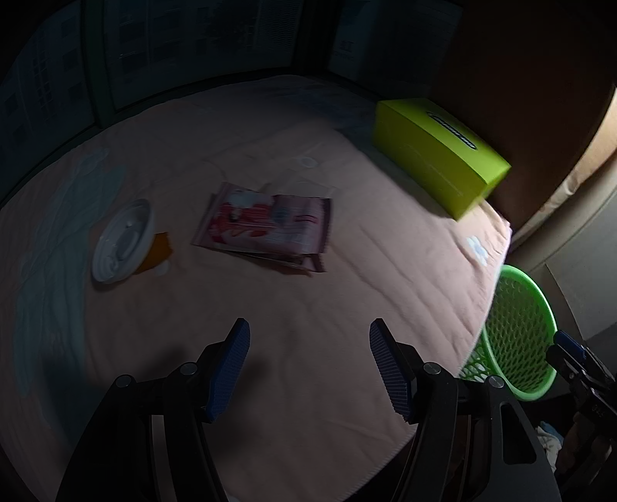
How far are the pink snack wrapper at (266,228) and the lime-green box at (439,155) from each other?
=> 254 mm
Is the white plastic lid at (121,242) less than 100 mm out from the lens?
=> No
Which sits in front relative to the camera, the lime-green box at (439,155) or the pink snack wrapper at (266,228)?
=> The pink snack wrapper
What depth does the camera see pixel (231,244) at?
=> 208 mm
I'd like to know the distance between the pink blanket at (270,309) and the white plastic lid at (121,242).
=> 176 mm
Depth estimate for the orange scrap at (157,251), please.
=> 191 mm
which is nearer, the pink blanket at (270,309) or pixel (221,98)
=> The pink blanket at (270,309)
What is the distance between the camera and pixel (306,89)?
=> 496 mm
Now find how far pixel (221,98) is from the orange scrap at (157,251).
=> 423 mm
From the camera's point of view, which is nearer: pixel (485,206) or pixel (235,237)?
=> Pixel (235,237)
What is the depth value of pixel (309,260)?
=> 210 mm
